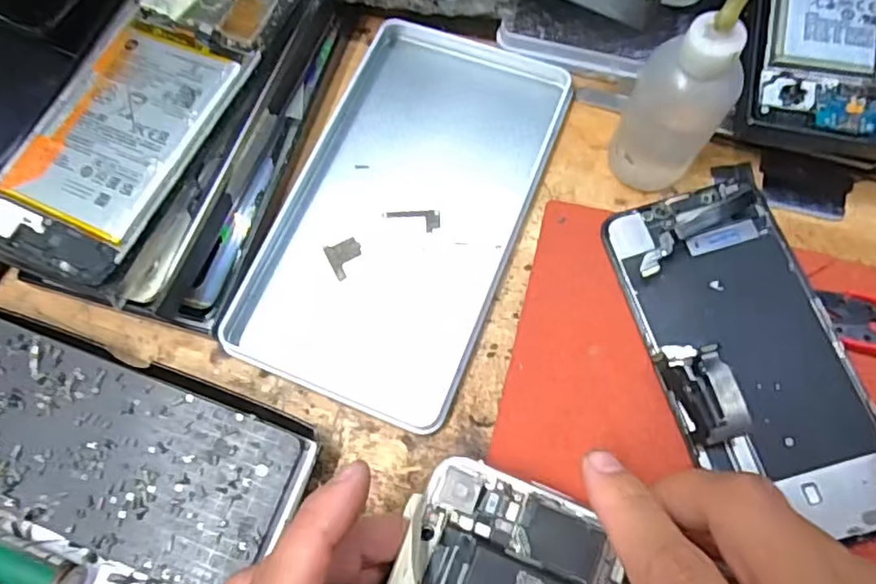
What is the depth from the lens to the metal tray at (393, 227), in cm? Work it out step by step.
Edge pixels: (466, 39), (323, 396)
True span across the line of sight ≈ 17.5 cm
Span in pixels = √((466 − 323)² + (396 − 39)²) = 385 px
Focal length ≈ 630 px
Distance from the camera = focal length × true span ÷ span in pixels = 630 × 17.5 ÷ 385 = 28.6 cm
